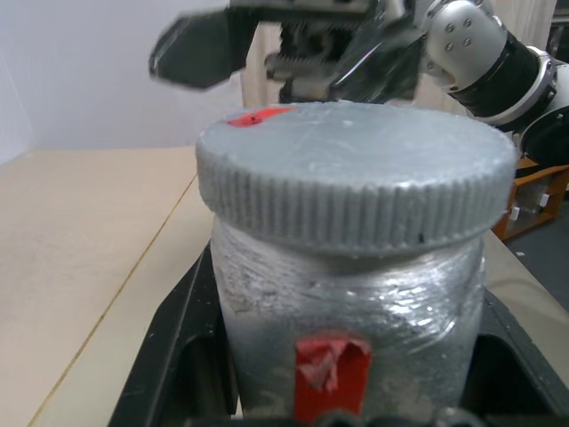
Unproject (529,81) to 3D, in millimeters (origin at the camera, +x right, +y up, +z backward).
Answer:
(171, 93, -242)

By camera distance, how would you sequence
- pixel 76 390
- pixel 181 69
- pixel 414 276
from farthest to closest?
1. pixel 76 390
2. pixel 181 69
3. pixel 414 276

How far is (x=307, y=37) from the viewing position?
0.151 metres

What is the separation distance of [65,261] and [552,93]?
0.438 metres

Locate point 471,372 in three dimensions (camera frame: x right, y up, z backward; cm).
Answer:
(3.6, -3.0, -6.6)

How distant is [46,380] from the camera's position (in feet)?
0.750

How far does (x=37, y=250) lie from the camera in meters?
0.362

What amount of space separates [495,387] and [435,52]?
8.80 inches

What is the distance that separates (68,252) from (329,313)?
37.9cm

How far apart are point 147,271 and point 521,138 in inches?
13.11

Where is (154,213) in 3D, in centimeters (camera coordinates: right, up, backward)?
(-15.4, 0.2, -41.4)

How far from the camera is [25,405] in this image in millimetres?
215

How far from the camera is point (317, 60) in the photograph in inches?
6.03

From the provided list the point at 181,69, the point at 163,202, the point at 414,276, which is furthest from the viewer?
the point at 163,202

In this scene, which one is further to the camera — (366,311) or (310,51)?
(310,51)

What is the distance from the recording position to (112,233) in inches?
14.98

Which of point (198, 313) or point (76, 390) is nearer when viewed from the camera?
point (198, 313)

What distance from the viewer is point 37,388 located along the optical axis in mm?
224

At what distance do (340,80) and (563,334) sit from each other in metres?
0.249

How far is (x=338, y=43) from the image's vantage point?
144 mm

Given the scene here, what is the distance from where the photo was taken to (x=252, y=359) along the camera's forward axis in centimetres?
6.0

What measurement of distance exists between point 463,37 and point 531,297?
0.647ft

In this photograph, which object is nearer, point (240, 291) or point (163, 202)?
point (240, 291)
